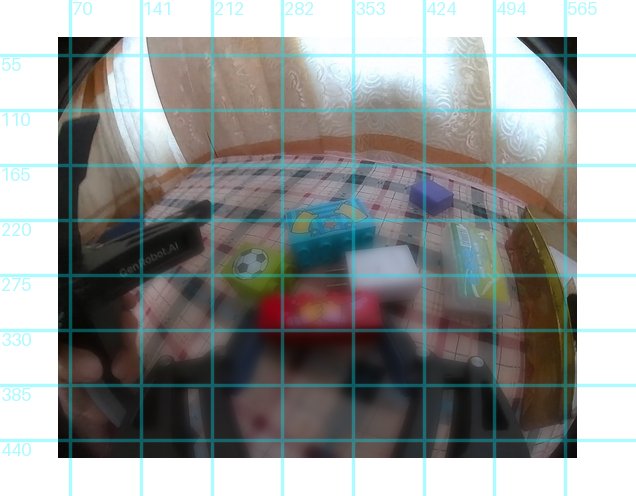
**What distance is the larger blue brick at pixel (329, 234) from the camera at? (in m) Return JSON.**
{"result_m": 0.136}

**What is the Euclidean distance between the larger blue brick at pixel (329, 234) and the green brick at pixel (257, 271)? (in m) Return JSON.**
{"result_m": 0.054}

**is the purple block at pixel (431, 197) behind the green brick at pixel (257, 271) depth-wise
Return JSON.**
{"result": true}

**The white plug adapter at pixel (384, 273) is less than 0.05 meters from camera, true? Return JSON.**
{"result": false}

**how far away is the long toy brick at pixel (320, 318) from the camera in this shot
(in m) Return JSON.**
{"result_m": 0.097}

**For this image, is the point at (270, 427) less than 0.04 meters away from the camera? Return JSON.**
{"result": false}

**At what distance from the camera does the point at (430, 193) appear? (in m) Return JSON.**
{"result_m": 0.178}

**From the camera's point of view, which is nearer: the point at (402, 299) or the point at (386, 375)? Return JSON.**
{"result": "point at (386, 375)"}

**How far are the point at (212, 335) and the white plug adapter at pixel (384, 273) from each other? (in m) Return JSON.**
{"result_m": 0.132}

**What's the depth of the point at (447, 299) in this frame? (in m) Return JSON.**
{"result_m": 0.113}

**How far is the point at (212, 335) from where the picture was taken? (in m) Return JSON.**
{"result_m": 0.128}

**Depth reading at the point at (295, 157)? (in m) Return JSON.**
{"result_m": 0.317}

